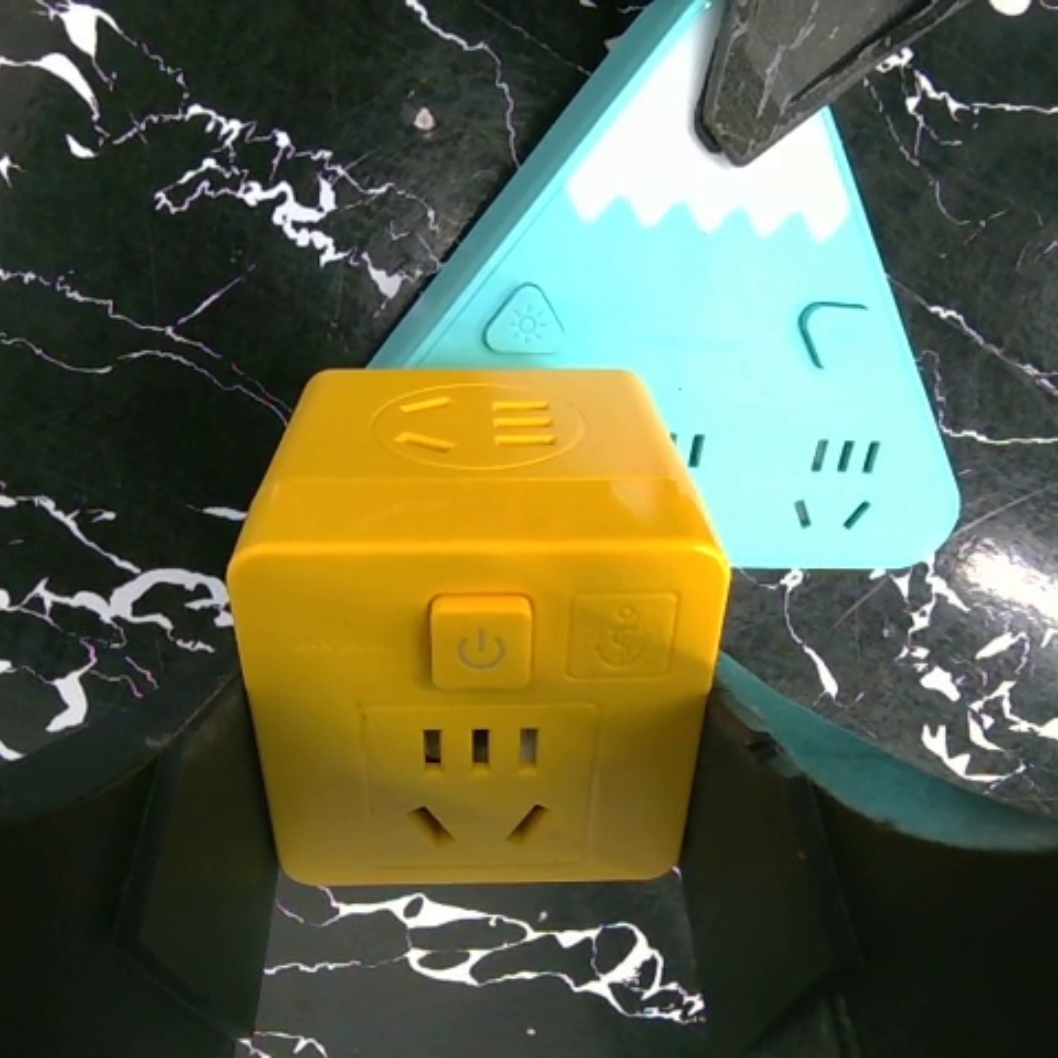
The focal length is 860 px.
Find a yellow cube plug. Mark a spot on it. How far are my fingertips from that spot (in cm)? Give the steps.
Where the fingertips would meet: pixel (485, 648), depth ~ 14.9 cm
Yellow cube plug: pixel (479, 618), depth ~ 9.8 cm
Forward = object depth - fingertip depth = 9.8 - 14.9 = -5.1 cm
Right of the fingertips ~ 0.0 cm
Down from the fingertips ~ -1.0 cm
Total distance = sqrt(forward**2 + right**2 + down**2) = sqrt((-5.1)**2 + 0.0**2 + (-1.0)**2) = 5.2 cm
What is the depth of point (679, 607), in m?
0.101
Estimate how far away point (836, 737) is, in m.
0.095
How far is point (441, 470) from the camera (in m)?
0.111
